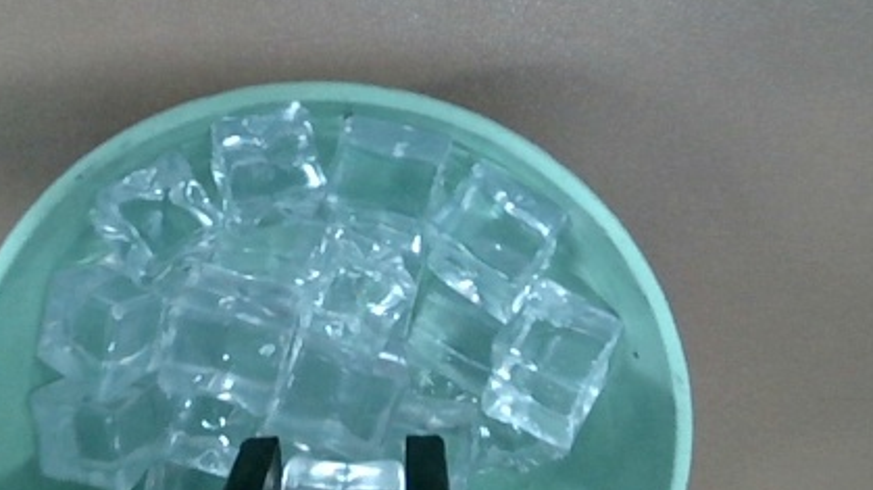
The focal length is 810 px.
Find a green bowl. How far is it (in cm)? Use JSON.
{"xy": [619, 488], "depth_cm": 15.5}
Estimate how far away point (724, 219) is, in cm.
19.3
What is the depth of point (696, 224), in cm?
19.4
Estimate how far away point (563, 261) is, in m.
0.158
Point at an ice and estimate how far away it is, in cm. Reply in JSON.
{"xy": [94, 441], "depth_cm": 16.1}
